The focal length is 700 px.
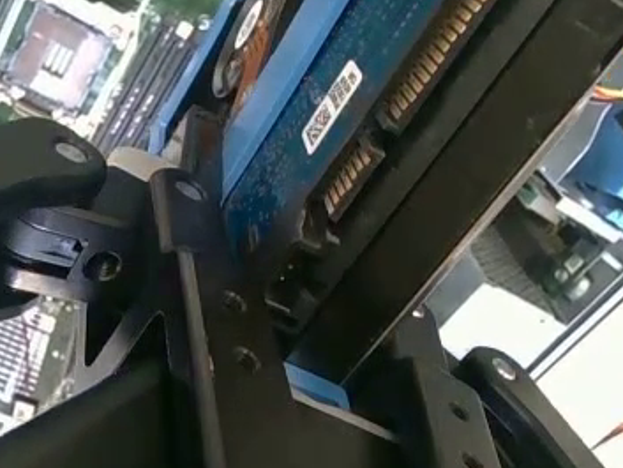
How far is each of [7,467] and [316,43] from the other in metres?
0.08

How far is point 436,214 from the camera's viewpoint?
0.334 ft

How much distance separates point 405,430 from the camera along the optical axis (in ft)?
0.33

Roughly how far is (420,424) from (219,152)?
0.07 meters

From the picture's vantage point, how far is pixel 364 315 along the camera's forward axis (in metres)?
0.11

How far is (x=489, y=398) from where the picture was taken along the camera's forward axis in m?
0.12

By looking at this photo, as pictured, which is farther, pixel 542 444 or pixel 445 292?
pixel 445 292

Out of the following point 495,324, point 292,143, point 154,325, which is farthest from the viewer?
point 495,324

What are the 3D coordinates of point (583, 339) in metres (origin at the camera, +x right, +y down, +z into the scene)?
(0.150, 0.058, 0.406)

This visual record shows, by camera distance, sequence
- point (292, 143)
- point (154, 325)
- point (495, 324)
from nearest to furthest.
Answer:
point (154, 325)
point (292, 143)
point (495, 324)

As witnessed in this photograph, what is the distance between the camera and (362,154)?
4.11 inches

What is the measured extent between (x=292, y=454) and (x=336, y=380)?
0.04 m

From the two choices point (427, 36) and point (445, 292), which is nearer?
point (427, 36)

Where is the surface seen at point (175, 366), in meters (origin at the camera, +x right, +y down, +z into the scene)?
(-0.016, 0.016, 0.083)

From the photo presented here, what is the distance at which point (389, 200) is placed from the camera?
0.10 m

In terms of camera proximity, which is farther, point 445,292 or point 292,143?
point 445,292

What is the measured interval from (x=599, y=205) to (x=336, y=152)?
305 mm

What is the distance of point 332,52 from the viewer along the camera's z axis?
0.381 ft

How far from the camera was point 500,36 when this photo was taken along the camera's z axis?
92mm

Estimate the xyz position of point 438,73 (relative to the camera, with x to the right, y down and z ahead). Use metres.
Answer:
(0.017, -0.022, 0.097)

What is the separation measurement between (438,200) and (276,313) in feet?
0.10

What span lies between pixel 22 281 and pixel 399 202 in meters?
0.06

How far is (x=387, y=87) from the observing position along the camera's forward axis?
0.10m
